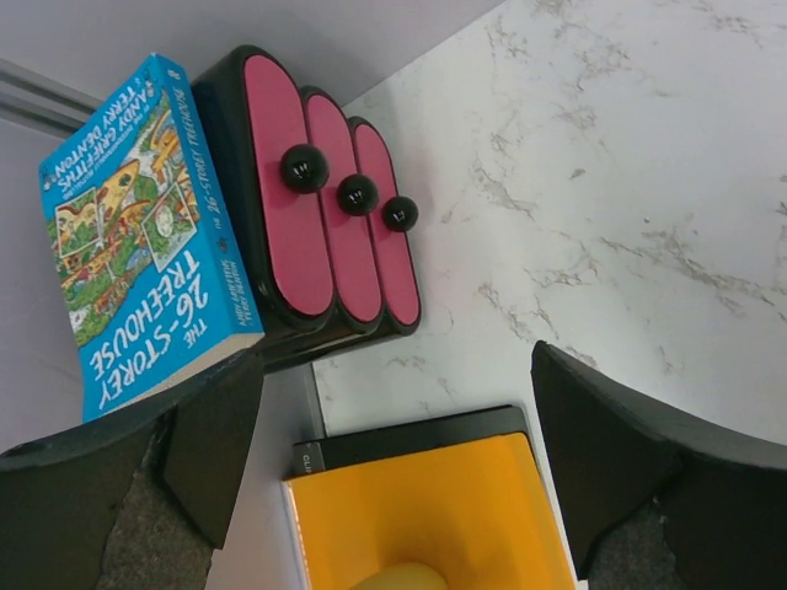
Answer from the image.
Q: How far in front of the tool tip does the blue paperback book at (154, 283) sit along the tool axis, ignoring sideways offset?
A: 10.0 cm.
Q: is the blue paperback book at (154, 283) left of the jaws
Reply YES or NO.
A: YES.
